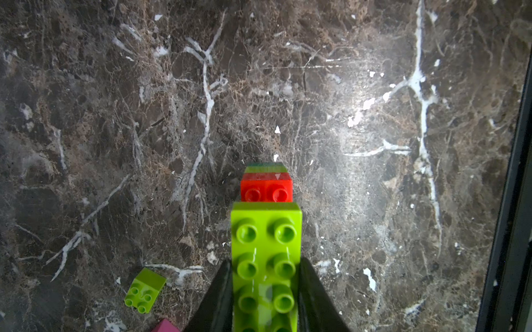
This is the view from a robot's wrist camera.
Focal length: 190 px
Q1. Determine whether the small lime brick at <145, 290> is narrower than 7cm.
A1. Yep

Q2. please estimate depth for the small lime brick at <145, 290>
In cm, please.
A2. 21.2cm

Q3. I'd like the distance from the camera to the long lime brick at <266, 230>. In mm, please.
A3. 81mm

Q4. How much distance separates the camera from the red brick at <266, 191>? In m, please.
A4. 0.111m

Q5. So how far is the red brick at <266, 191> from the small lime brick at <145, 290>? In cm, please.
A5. 20.8cm

